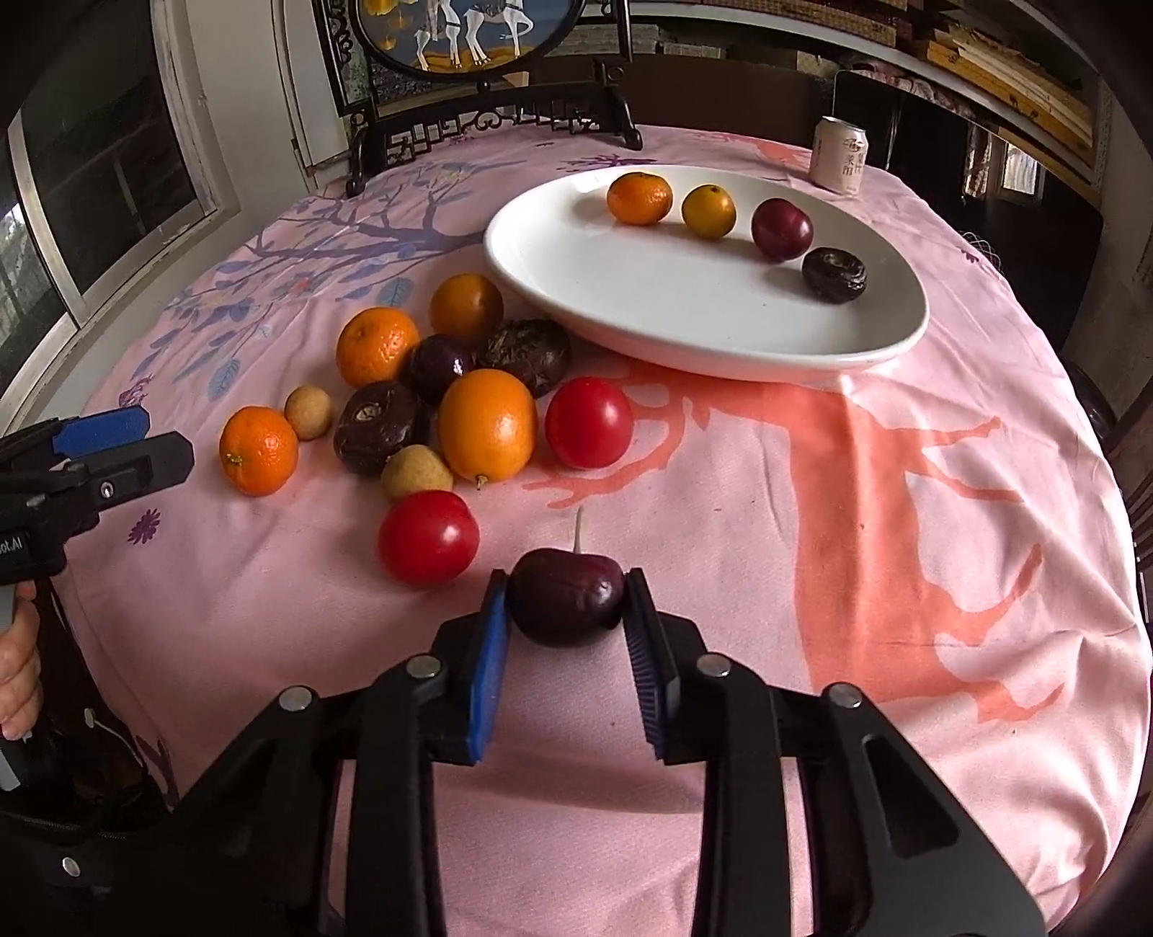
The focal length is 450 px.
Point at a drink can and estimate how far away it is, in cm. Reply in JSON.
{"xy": [839, 155], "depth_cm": 32.6}
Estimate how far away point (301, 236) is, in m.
0.383
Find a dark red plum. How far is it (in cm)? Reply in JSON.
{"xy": [568, 598], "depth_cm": 10.7}
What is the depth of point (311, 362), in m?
0.216
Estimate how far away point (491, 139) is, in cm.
52.0
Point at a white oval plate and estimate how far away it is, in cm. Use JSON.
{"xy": [648, 303], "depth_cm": 21.0}
